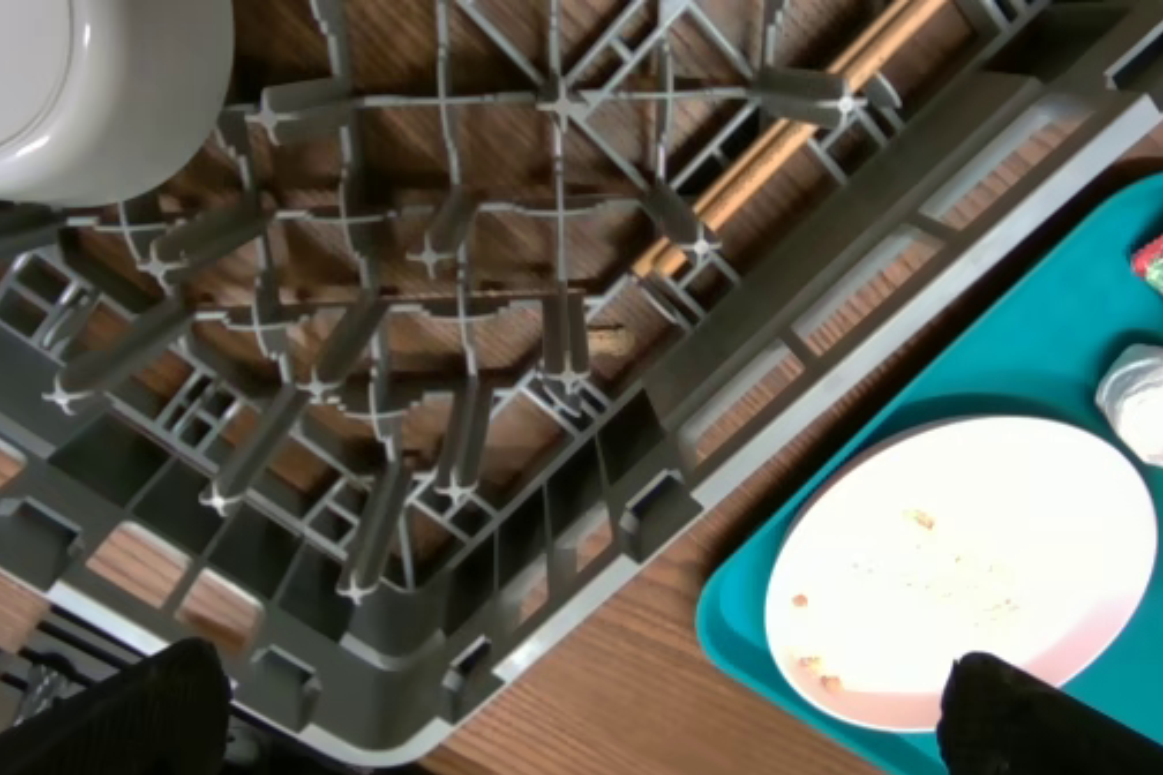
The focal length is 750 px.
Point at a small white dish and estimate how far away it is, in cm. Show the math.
Position in the image: (968, 545)
Edges: (769, 632), (1151, 501)
Size in the image = √((1151 - 769)² + (632 - 501)²) = 404 px
Actual size ≈ 18.4 cm
Depth = focal length · actual size / size in the image = 750 · 18.4 / 404 = 34.2 cm
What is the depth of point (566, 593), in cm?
24.8
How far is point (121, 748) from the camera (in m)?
0.074
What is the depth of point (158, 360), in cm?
30.4
